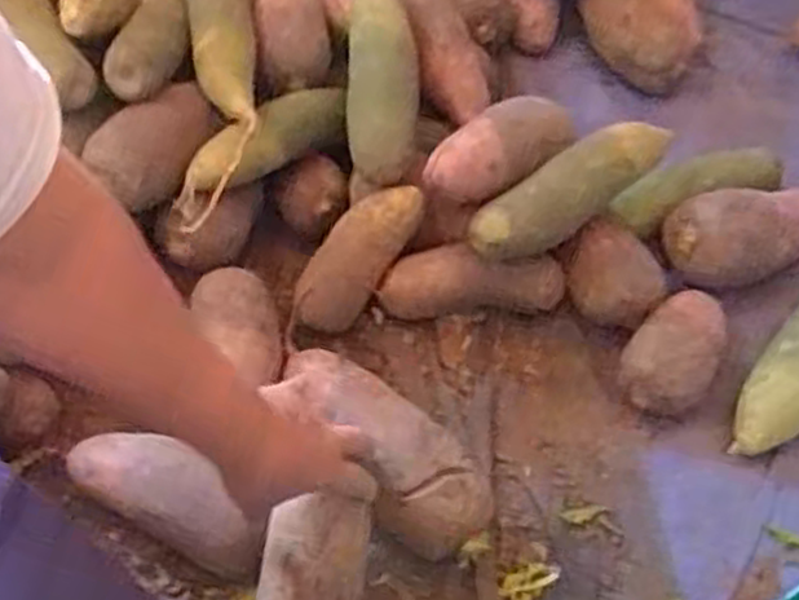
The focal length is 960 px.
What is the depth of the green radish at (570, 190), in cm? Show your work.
Opposite edges: (479, 254), (659, 126)
Real size ≈ 18.7 cm
Apparent size = sqrt((659 - 479)^2 + (254 - 126)^2) = 221 px
Distance from the camera = focal length * real size / apparent size = 960 * 18.7 / 221 = 81.2 cm
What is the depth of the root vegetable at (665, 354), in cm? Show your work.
Opposite edges: (677, 292), (677, 417)
Real size ≈ 10.4 cm
Apparent size = 417 - 292 = 125 px
Distance from the camera = focal length * real size / apparent size = 960 * 10.4 / 125 = 79.9 cm
